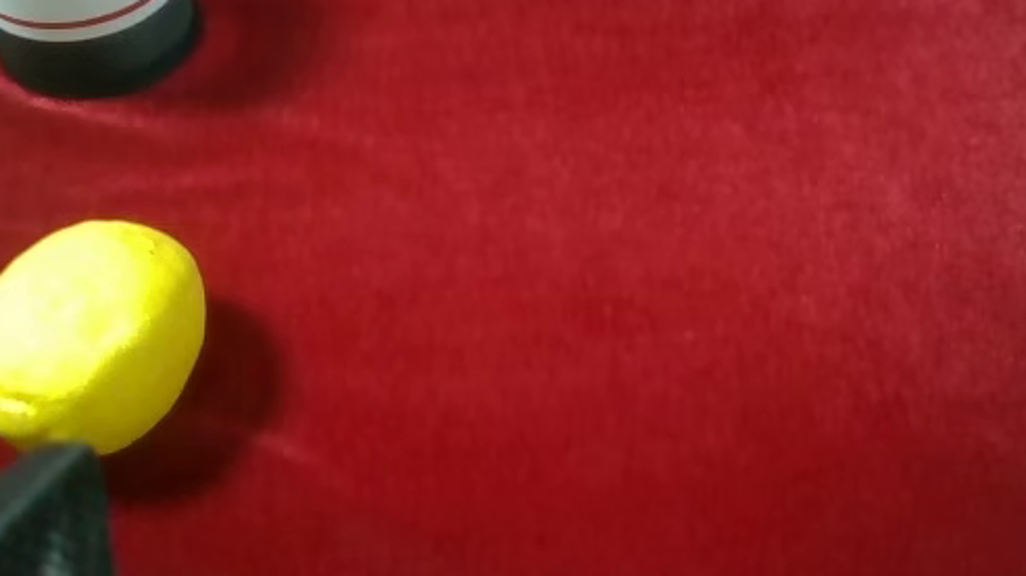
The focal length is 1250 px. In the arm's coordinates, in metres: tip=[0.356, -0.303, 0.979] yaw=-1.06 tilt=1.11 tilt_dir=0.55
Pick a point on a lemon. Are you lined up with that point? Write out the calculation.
Lemon: pixel (88, 330)
Spot straight below the gripper: below the picture
Error right in the picture ≈ -0.155 m
Error up in the picture ≈ 0.160 m
Picture right, in the arm's axes = (cos(yaw), sin(yaw)) = (cos(-1.06), sin(-1.06)) = (0.489, -0.872)
Picture up, in the arm's axes = (-sin(yaw), cos(yaw)) = (0.872, 0.489)
Move = error right × picture right + error up × picture up = -0.155 × (0.489, -0.872) + 0.160 × (0.872, 0.489) = (0.064, 0.213) m
New position = tip + move = (0.356, -0.303) + (0.064, 0.213) = (0.420, -0.090) m
Distance to move = √(0.064² + 0.213²) = 0.222 m
Lined up (within 0.02 m)? 0.222 ≥ 0.02, so no
